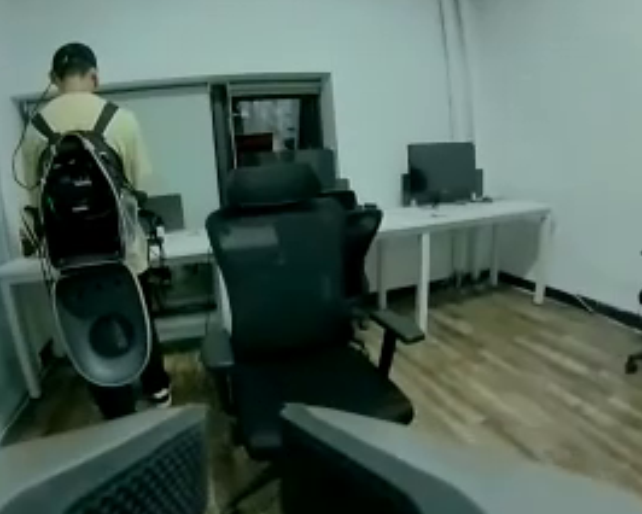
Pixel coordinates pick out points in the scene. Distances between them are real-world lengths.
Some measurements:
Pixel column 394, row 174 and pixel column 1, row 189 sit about 2.71 m from each other.
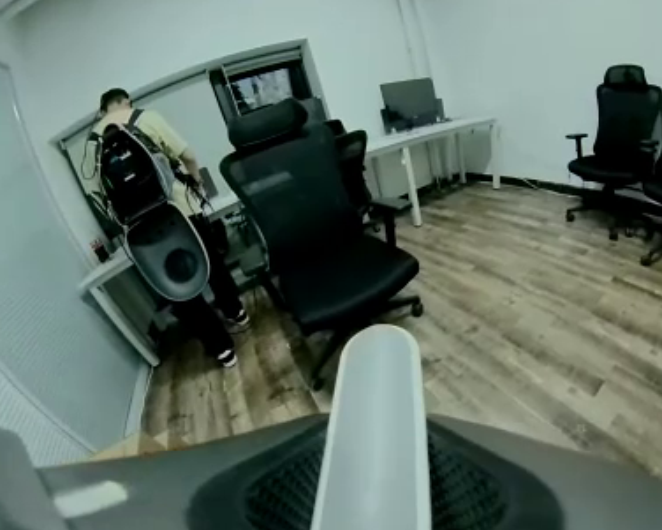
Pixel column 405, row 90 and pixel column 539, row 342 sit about 2.42 m from each other.
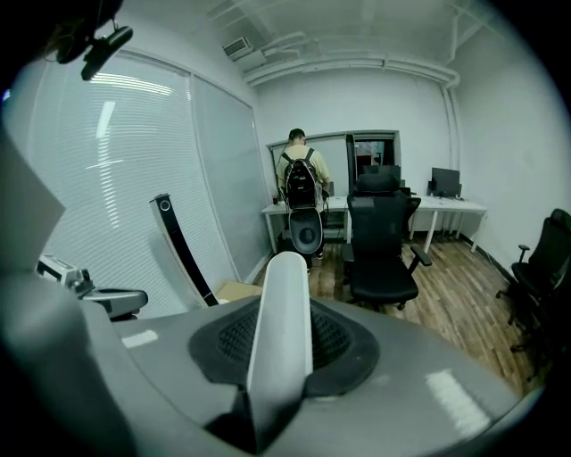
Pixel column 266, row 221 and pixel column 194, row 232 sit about 1.29 m from each other.
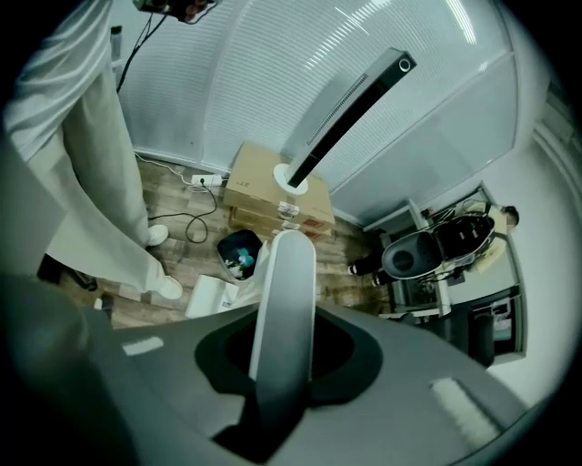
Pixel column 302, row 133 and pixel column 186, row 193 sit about 0.92 m from each other.
